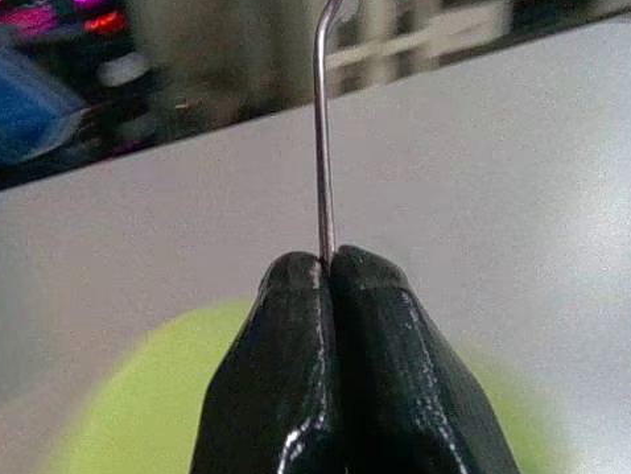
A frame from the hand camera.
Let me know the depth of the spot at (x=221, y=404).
0.065 metres.
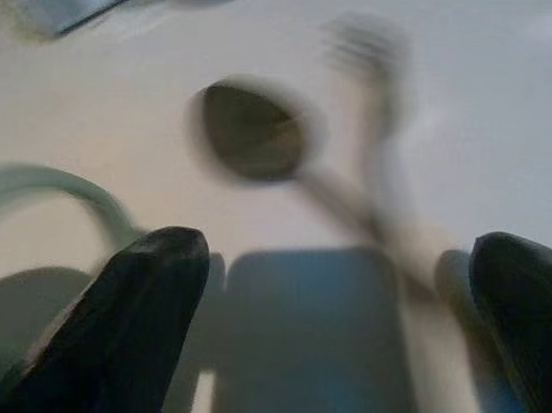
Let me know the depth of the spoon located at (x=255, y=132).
0.187 metres.
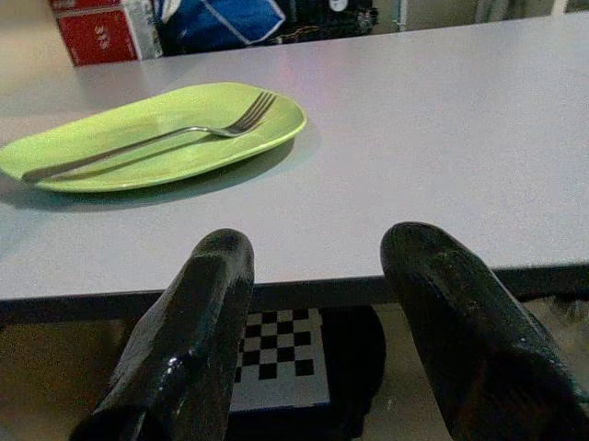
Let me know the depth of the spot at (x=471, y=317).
0.062 metres.
